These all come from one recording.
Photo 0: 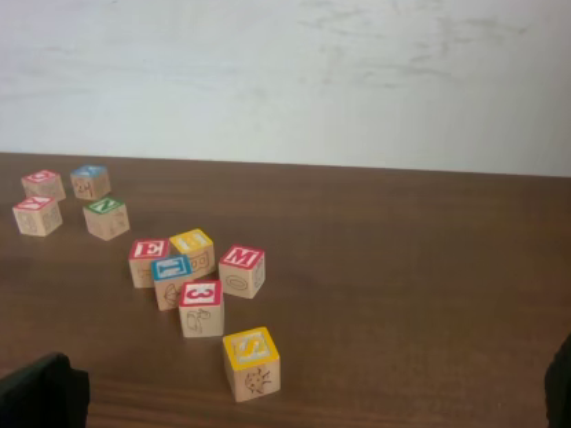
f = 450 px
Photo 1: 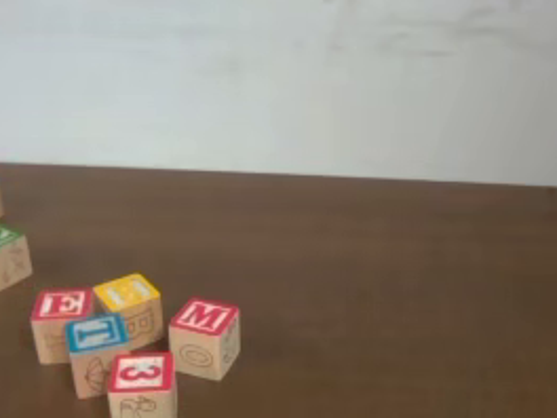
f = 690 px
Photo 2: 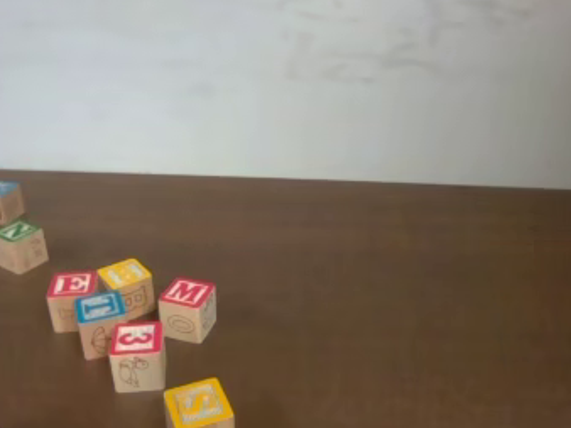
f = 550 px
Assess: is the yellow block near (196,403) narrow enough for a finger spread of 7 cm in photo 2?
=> Yes
